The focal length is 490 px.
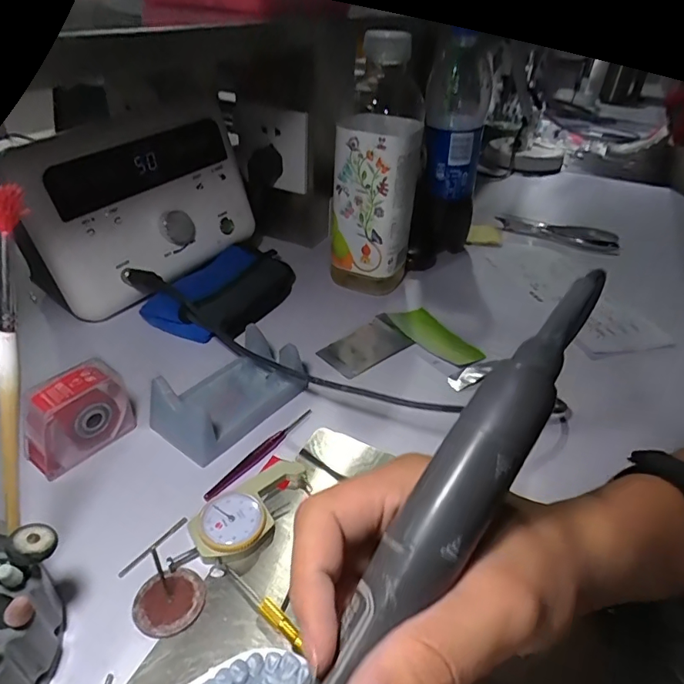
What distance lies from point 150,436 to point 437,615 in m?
0.255

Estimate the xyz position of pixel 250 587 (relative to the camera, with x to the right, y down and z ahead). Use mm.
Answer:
(-49, 131, 262)

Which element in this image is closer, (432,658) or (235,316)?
(432,658)

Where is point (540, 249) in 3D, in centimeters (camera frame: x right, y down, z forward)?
(27.0, -12.6, 66.8)

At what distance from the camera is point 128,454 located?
0.330 m

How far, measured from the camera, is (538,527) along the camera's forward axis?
182 mm

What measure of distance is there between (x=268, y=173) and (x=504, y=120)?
1.295 metres

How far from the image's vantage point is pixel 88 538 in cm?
27.6

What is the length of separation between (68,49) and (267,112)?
0.455m

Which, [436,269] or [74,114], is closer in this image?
[436,269]

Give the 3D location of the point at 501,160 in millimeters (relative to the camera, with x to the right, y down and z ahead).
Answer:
(358, -408, 1105)

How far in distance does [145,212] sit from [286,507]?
0.304 m

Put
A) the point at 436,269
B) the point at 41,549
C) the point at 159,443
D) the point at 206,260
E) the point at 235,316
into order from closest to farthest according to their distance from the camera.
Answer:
1. the point at 41,549
2. the point at 159,443
3. the point at 235,316
4. the point at 206,260
5. the point at 436,269

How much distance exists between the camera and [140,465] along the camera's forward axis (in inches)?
12.73

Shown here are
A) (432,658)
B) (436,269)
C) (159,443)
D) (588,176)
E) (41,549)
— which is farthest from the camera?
(588,176)

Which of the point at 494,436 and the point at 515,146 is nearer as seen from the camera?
the point at 494,436

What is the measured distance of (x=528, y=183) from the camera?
3.440 feet

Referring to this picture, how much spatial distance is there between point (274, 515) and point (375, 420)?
109mm

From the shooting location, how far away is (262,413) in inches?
14.20

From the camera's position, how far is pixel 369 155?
1.463 ft

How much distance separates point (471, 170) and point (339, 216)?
195mm

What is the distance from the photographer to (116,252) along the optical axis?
439mm

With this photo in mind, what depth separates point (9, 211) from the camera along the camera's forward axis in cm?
17.2
